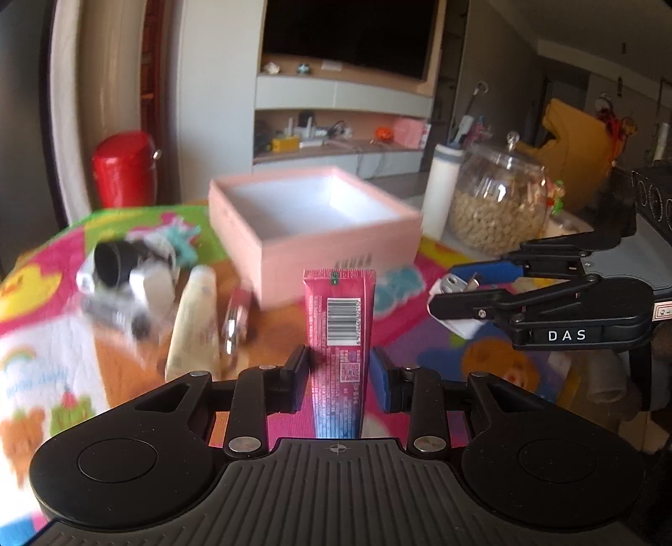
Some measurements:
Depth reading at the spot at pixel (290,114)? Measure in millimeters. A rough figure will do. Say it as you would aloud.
Two thousand twenty-three millimetres
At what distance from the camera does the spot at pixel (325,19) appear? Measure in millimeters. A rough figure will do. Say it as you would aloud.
One thousand five hundred fifty-one millimetres
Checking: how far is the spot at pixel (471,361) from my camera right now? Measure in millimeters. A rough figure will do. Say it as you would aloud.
Two hundred fifty-nine millimetres
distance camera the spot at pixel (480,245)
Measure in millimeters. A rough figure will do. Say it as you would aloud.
Six hundred ninety-four millimetres
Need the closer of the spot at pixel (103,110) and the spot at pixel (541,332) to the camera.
The spot at pixel (541,332)
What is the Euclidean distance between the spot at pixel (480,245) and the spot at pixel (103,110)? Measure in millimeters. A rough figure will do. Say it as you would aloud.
One thousand five hundred one millimetres
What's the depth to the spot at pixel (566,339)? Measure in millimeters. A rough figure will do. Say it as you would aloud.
One hundred forty-six millimetres
